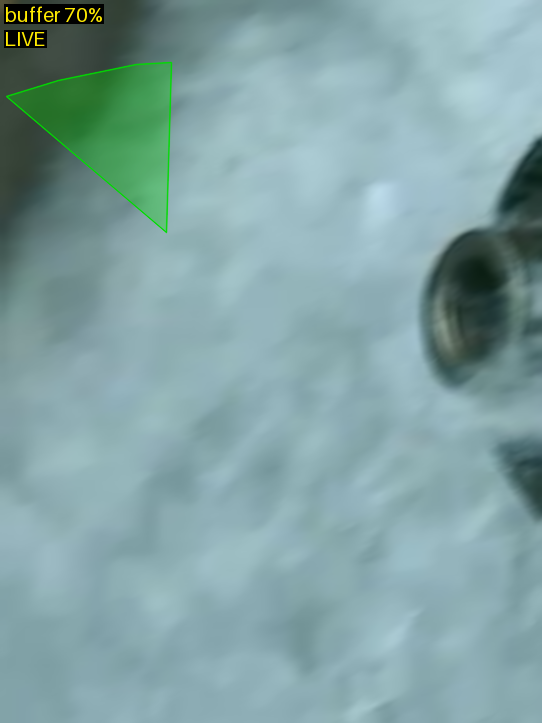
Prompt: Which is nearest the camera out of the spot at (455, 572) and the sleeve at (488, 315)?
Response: Should be the sleeve at (488, 315).

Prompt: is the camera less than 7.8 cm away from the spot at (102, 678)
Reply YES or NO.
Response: NO.

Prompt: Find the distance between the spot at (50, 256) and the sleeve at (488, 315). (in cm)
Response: ~8 cm

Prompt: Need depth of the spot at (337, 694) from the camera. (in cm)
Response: Approximately 17 cm.

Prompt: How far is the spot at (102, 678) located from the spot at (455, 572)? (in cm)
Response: Estimated: 6 cm.

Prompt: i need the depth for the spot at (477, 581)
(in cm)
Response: Around 17 cm.

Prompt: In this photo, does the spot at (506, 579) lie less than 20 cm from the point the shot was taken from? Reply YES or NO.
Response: YES.

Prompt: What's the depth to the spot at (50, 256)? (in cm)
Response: I'd estimate 16 cm.

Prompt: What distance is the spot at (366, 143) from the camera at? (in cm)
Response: 16 cm, roughly.

